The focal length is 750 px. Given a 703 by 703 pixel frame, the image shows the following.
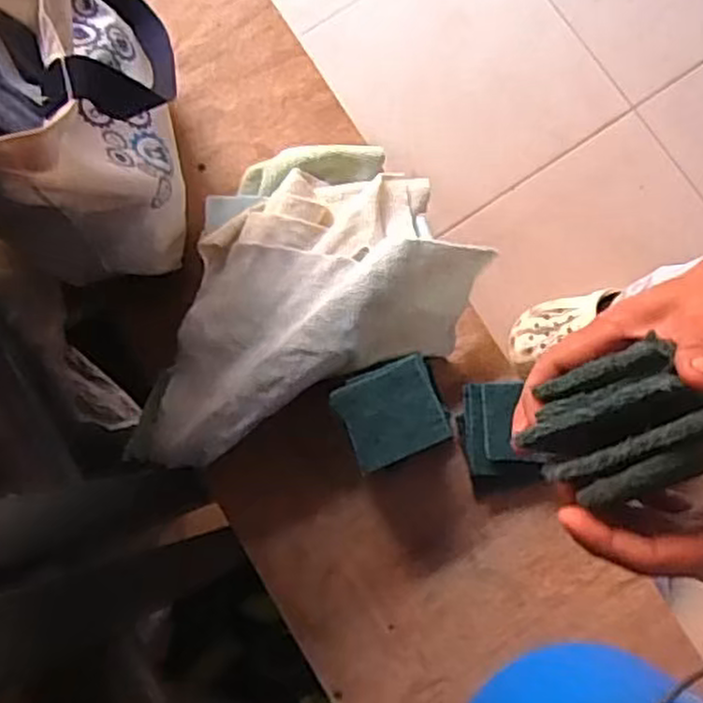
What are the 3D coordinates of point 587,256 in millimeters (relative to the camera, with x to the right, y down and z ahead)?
(363, -148, 1116)

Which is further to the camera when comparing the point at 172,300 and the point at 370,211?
the point at 172,300

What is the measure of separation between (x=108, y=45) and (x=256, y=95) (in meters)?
0.19

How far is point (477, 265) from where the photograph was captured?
661 millimetres

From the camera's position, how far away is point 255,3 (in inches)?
30.33

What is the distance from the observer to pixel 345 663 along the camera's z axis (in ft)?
2.31

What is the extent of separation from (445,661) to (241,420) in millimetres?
288

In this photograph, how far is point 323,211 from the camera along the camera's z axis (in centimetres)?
69.5

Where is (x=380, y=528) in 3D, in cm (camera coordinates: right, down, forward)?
(2.9, 16.3, 71.4)

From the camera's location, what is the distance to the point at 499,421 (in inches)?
26.66

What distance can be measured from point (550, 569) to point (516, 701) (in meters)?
0.12

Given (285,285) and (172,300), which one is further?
(172,300)

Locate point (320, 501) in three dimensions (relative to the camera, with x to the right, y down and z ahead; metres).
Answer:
(-0.027, 0.139, 0.721)

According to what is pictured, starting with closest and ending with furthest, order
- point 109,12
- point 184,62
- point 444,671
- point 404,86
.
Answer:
point 109,12 < point 444,671 < point 184,62 < point 404,86

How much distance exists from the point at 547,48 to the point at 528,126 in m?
0.13

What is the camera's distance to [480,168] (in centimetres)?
114.6

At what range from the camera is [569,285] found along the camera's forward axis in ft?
3.67

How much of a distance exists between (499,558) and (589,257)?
57.8cm

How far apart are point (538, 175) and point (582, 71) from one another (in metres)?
0.19

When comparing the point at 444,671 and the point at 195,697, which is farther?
the point at 195,697

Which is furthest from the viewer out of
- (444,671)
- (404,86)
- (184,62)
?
(404,86)

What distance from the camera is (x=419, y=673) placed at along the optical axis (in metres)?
0.70

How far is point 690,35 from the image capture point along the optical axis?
114.7 centimetres
